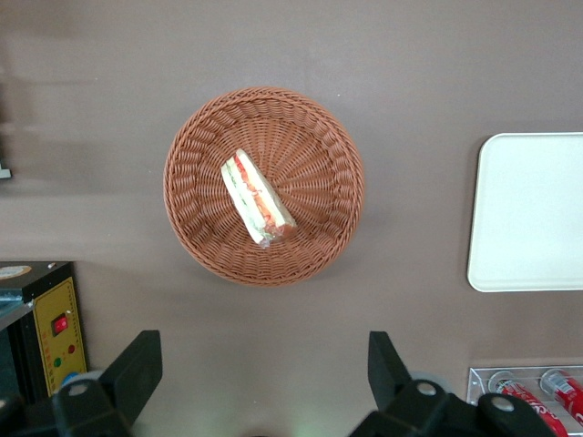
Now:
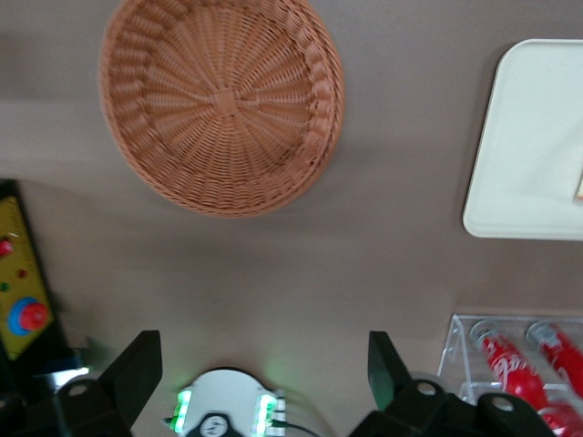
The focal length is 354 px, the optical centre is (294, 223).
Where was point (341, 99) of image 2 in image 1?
[361, 184]
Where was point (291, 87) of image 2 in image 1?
[318, 176]
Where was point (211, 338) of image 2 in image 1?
[243, 406]
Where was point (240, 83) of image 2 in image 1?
[276, 174]
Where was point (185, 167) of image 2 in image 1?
[227, 245]
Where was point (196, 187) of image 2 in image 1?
[237, 261]
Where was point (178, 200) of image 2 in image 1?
[222, 273]
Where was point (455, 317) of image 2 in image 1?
[472, 370]
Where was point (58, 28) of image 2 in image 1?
[128, 138]
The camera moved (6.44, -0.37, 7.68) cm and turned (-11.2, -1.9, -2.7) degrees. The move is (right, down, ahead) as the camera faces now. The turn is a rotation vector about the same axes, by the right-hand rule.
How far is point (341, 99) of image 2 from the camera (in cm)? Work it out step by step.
Same point in image 1: (361, 184)
Lens distortion: small
Without the rotation = (361, 184) rotated by (11.2, 1.9, 2.7) degrees = (380, 115)
Parallax in x = 380 - 341 = 39 px
Pixels from centre = 380 - 294 = 86 px
Depth = (focal length * move right - pixels from centre * move ahead) / parallax = (354 * 6.44 - 86 * 7.68) / 39 = (2279.76 - 660.48) / 39 = 1619.28 / 39 = 41.5 cm
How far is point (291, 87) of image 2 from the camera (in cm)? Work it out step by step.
Same point in image 1: (318, 176)
Lens distortion: small
Without the rotation = (318, 176) rotated by (11.2, 1.9, 2.7) degrees = (335, 104)
Parallax in x = 335 - 291 = 44 px
Pixels from centre = 335 - 294 = 41 px
Depth = (focal length * move right - pixels from centre * move ahead) / parallax = (354 * 6.44 - 41 * 7.68) / 44 = (2279.76 - 314.88) / 44 = 1964.88 / 44 = 44.7 cm
